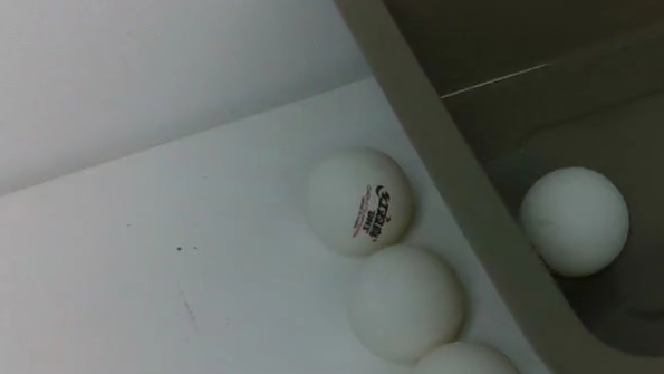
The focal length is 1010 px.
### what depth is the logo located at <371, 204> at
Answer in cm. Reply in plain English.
It's about 34.7cm away.

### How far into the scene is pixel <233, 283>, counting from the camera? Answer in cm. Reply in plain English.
I'd say 37.1cm.

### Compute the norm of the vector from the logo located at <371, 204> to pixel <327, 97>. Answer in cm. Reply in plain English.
They're about 9.5cm apart.

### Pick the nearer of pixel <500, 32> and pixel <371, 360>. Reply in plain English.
Pixel <371, 360>.

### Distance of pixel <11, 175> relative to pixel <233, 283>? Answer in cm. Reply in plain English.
I'd say 10.0cm.

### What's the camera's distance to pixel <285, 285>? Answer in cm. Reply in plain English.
36.9cm, roughly.

